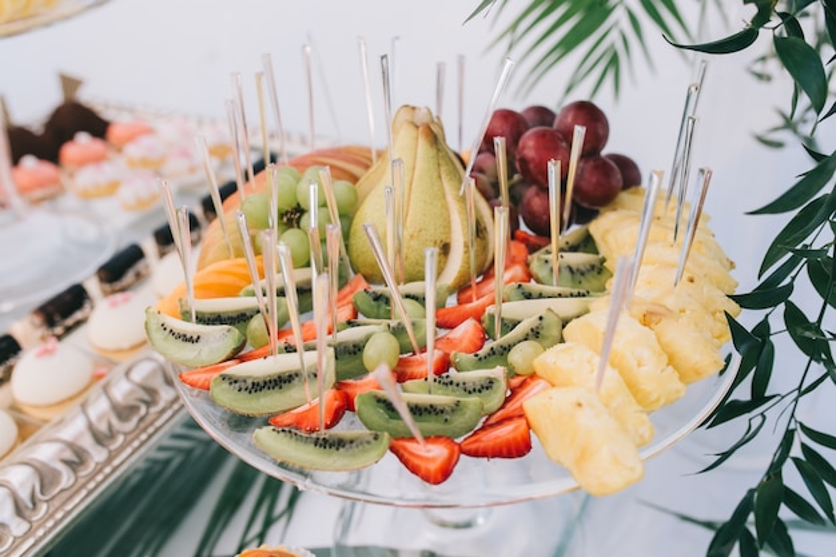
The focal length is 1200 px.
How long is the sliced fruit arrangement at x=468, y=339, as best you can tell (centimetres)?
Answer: In the real world, the longest dimension of the sliced fruit arrangement at x=468, y=339 is about 28.1 cm.
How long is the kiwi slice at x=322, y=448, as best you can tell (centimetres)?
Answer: In the real world, the longest dimension of the kiwi slice at x=322, y=448 is about 6.0 cm.
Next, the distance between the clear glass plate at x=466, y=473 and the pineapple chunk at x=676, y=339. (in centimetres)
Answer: As the crow flies, the clear glass plate at x=466, y=473 to the pineapple chunk at x=676, y=339 is 11.9 cm.
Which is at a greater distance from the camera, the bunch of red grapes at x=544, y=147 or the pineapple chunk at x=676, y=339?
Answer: Of the bunch of red grapes at x=544, y=147 and the pineapple chunk at x=676, y=339, the one with the larger depth is the bunch of red grapes.
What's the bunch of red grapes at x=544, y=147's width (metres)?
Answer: The real-world width of the bunch of red grapes at x=544, y=147 is close to 0.095 m.
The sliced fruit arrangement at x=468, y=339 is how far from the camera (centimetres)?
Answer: In this image, the depth of the sliced fruit arrangement at x=468, y=339 is roughly 61.1 cm.
